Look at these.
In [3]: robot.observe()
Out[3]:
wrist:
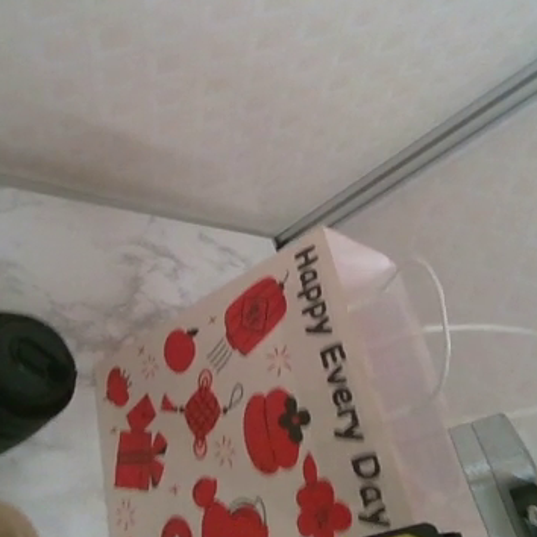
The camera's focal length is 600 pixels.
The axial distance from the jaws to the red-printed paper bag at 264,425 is 23.2 centimeters.
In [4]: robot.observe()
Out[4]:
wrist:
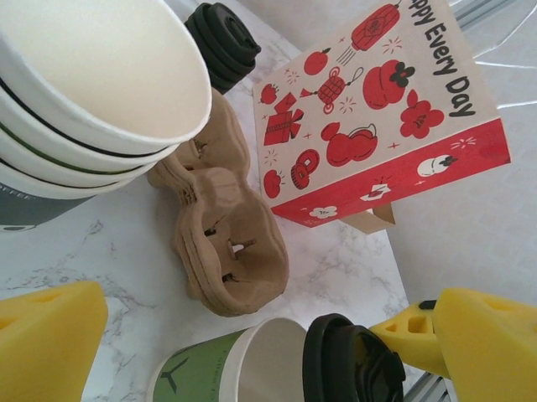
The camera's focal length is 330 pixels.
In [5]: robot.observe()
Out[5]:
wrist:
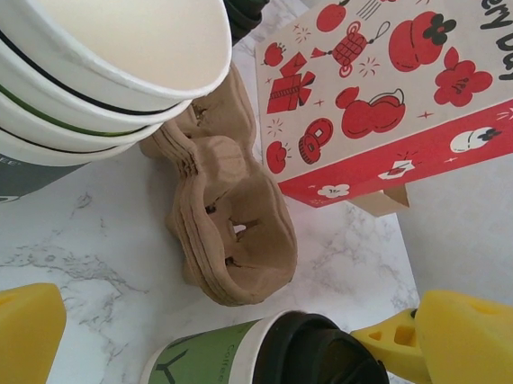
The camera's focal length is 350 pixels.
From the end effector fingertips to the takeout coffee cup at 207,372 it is 11.1 centimeters.
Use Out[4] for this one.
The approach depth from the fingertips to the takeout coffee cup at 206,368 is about 5.4 centimeters.
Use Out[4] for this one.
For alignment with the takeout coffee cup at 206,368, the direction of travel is left.
